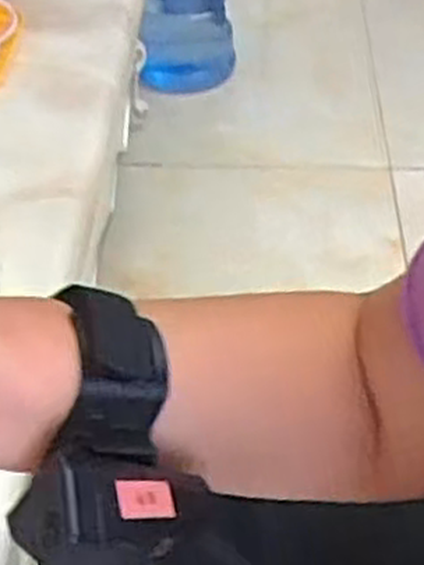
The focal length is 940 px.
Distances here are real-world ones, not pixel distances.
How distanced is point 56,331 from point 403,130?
57.39 inches

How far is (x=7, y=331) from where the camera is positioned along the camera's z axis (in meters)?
0.303

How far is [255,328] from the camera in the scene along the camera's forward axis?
1.272ft

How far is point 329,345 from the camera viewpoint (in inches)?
15.54

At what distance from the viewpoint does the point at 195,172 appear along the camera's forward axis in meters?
1.527

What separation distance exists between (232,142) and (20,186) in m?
0.896

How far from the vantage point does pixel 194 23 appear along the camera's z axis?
1.571 m

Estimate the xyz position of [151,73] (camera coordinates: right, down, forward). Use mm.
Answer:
(-103, -353, 1571)

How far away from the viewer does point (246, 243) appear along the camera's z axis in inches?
59.33

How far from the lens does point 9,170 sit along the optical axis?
30.08 inches

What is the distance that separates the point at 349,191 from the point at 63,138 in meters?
0.834

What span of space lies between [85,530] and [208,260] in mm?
1199

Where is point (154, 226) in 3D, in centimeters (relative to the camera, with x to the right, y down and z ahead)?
(-9.0, -8.7, 145.2)

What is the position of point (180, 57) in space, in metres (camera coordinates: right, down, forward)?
(-0.054, -0.384, 1.594)

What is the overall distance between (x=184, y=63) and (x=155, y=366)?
1336 mm

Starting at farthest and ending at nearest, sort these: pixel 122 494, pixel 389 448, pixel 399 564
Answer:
1. pixel 399 564
2. pixel 389 448
3. pixel 122 494

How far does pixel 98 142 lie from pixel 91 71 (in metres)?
0.107

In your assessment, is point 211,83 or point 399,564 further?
point 211,83

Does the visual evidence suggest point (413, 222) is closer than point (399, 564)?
No

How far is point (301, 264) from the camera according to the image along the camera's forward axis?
1.547 meters

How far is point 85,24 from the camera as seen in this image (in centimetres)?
95.9

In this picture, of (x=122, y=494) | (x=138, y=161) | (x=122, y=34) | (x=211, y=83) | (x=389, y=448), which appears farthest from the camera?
(x=211, y=83)

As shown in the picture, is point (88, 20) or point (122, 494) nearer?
point (122, 494)
